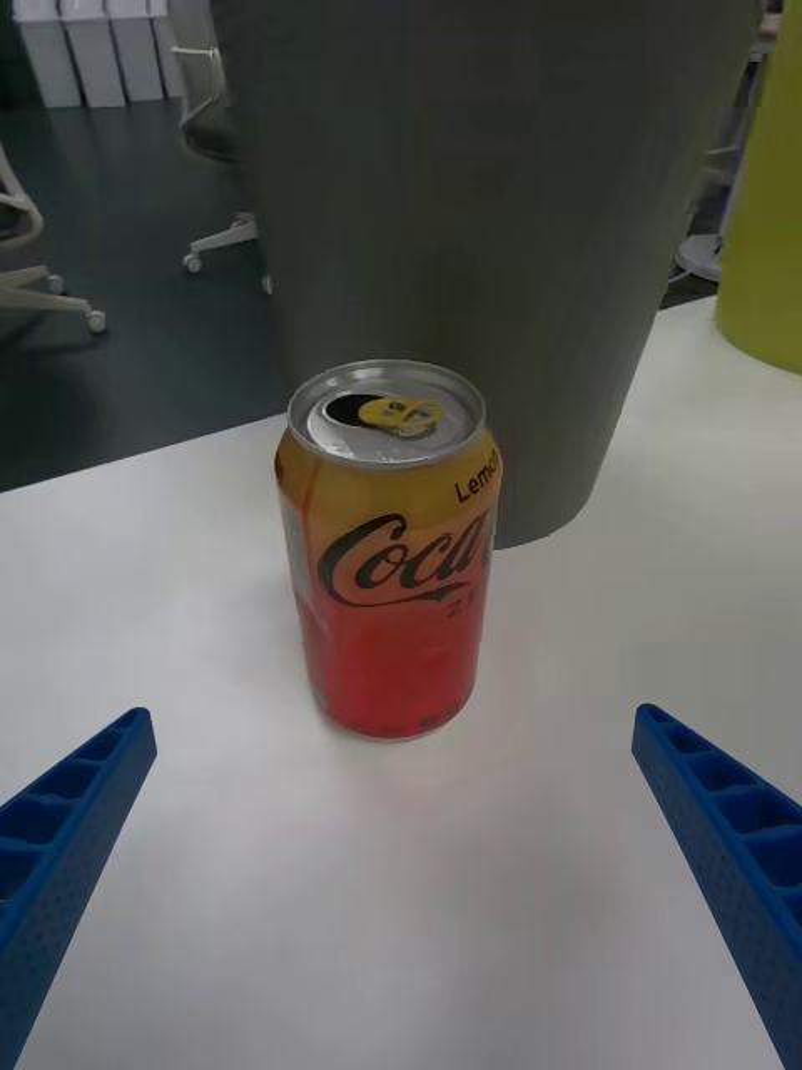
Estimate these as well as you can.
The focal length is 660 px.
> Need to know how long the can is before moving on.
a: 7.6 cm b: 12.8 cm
b: 12.8 cm
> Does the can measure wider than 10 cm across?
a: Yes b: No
b: No
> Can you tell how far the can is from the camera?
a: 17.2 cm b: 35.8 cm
a: 17.2 cm
